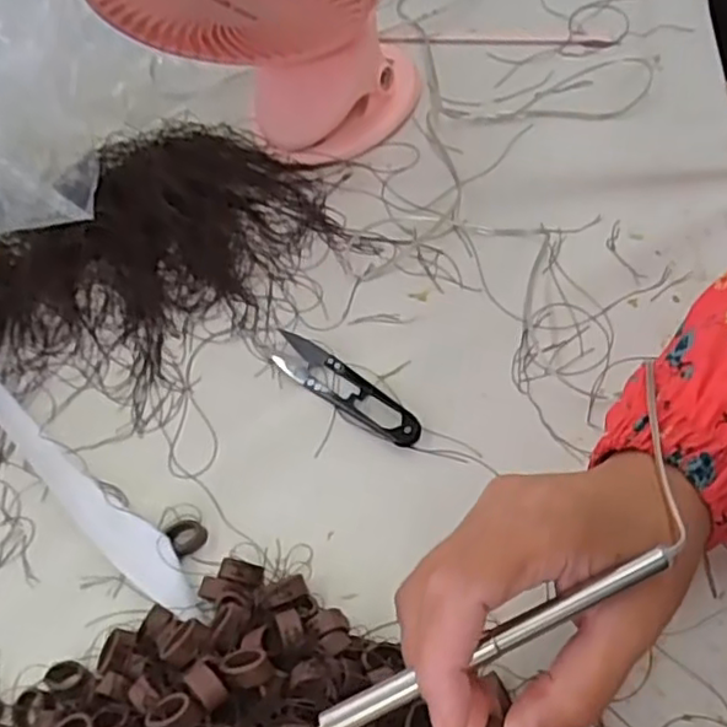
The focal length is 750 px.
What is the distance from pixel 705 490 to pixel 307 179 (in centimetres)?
31.4

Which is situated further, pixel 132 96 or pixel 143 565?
pixel 132 96

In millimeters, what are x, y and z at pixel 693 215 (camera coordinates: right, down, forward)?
(193, -84, 423)

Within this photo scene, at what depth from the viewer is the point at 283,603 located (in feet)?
1.126

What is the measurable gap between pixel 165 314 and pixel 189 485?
0.369 feet

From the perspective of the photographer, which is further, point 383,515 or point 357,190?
point 357,190

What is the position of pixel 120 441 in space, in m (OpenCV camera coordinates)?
(-0.124, 0.045, 0.427)

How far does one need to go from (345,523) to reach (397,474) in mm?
36

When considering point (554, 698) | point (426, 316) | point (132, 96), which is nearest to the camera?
point (554, 698)

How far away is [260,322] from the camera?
451mm

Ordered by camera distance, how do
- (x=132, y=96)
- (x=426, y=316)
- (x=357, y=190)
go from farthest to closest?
(x=132, y=96) > (x=357, y=190) > (x=426, y=316)

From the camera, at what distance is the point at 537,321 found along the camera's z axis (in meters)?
0.407

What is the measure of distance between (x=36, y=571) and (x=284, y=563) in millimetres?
123

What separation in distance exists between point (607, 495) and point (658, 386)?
3.26 inches

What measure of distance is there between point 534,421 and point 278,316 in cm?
16.2

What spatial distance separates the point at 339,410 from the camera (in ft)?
1.322

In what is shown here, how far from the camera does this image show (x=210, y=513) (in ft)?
1.281

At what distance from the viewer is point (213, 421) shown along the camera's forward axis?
0.421 meters

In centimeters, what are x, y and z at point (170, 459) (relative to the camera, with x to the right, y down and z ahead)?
(-9.7, 5.4, 41.2)

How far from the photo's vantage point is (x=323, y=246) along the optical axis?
0.467 m

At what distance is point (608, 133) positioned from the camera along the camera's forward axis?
0.464m

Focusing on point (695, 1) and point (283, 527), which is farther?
point (695, 1)

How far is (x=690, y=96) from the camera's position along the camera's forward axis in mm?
466
